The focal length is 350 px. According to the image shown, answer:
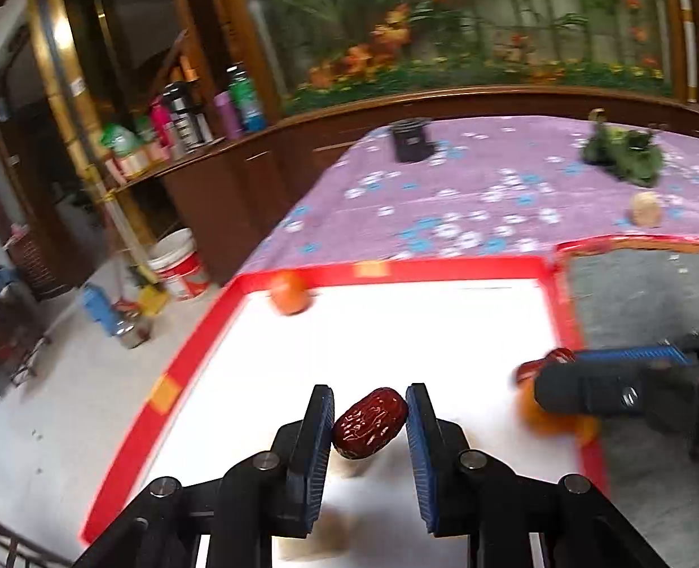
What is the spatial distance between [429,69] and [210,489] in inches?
57.07

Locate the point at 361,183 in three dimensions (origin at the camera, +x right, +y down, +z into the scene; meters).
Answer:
(0.016, -0.145, 0.486)

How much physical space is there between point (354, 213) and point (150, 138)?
1829mm

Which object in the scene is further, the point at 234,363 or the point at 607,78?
the point at 607,78

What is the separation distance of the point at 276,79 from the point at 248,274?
1.337 metres

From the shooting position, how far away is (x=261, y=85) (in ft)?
4.133

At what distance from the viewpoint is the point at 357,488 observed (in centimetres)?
15.0

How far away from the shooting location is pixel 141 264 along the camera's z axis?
6.090ft

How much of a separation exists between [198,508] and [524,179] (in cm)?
45.2

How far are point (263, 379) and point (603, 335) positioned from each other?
23.1cm

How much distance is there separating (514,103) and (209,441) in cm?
137.0

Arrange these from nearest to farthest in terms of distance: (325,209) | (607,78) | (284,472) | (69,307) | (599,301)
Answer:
(284,472), (599,301), (325,209), (607,78), (69,307)

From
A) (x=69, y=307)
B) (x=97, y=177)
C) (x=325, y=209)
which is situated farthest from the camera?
(x=69, y=307)

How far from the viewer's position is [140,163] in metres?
1.541

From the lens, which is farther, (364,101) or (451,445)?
(364,101)

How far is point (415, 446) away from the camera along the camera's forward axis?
0.302ft

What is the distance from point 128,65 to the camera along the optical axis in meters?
1.488

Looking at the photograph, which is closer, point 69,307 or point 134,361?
point 134,361

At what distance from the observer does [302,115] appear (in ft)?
4.316

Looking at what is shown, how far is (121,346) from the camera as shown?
1700mm

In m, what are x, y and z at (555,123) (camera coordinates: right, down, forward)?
(0.398, -0.324, 0.546)

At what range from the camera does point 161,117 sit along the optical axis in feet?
5.005

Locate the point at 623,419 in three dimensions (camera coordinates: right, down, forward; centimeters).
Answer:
(14.7, 7.1, 13.3)
